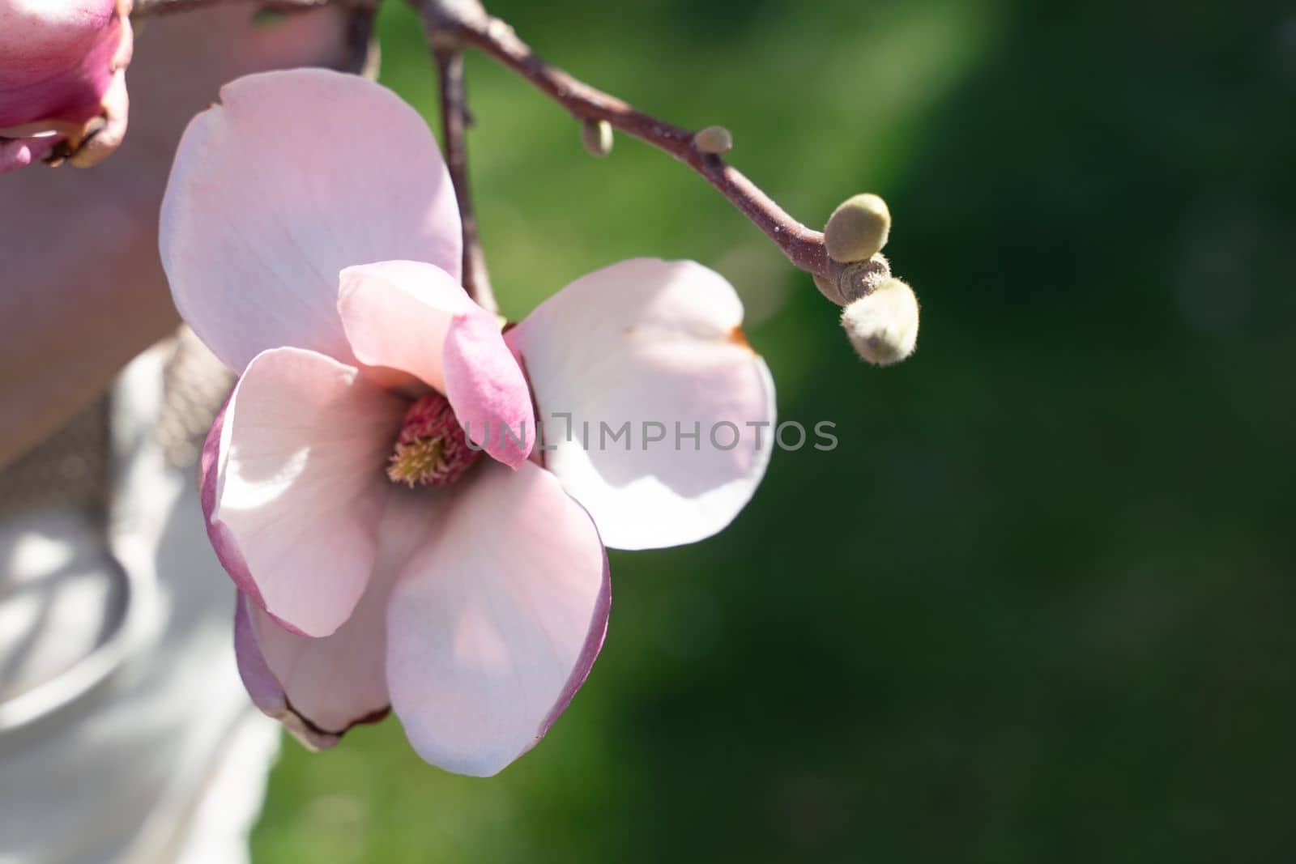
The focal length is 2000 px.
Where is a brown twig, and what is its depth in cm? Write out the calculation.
Pixel: (459, 168)
Edge pixels: (433, 32), (479, 304)
Apparent size = sqrt((479 - 433)^2 + (304 - 32)^2) = 276 px
Real size: about 4.5 cm
Depth = focal length * real size / apparent size = 2000 * 4.5 / 276 = 32.6 cm
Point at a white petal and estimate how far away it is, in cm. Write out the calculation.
Pixel: (496, 618)
Edge pixels: (450, 768), (538, 468)
Apparent size = sqrt((538 - 450)^2 + (768 - 468)^2) = 313 px
Real size: about 4.4 cm
Depth = focal length * real size / apparent size = 2000 * 4.4 / 313 = 28.1 cm
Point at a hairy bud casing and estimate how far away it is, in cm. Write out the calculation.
Pixel: (883, 323)
Edge pixels: (868, 362), (900, 281)
Apparent size = sqrt((900 - 868)^2 + (362 - 281)^2) = 87 px
Real size: about 1.0 cm
Depth = focal length * real size / apparent size = 2000 * 1.0 / 87 = 23.0 cm
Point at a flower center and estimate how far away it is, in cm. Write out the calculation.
Pixel: (431, 446)
Edge pixels: (420, 485), (444, 397)
Apparent size = sqrt((444 - 420)^2 + (485 - 397)^2) = 91 px
Real size: about 1.4 cm
Depth = focal length * real size / apparent size = 2000 * 1.4 / 91 = 30.8 cm
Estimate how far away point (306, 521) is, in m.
0.280
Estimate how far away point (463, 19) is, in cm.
32.8
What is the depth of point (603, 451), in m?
0.283
